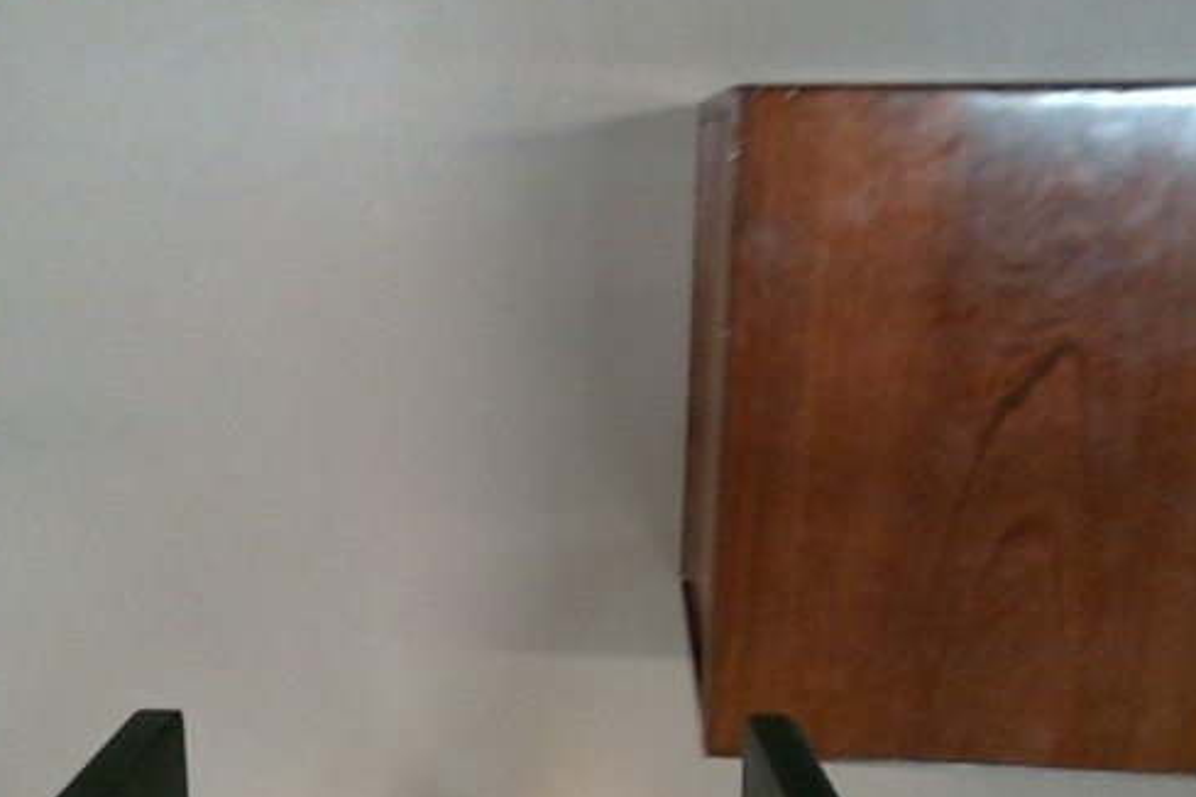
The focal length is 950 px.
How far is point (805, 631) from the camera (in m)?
0.485
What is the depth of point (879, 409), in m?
0.452
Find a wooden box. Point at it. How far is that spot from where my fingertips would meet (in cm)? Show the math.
Where the fingertips would meet: at (464, 764), depth ≈ 16.4 cm
Wooden box: at (996, 311), depth ≈ 43.4 cm
Forward = object depth - fingertip depth = 43.4 - 16.4 = 27.0 cm
Right of the fingertips ≈ 22.8 cm
Down from the fingertips ≈ -10.6 cm
Straight-line distance = sqrt(forward^2 + right^2 + down^2) = sqrt(27.0^2 + 22.8^2 + (-10.6)^2) = 36.9 cm
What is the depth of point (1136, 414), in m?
0.440
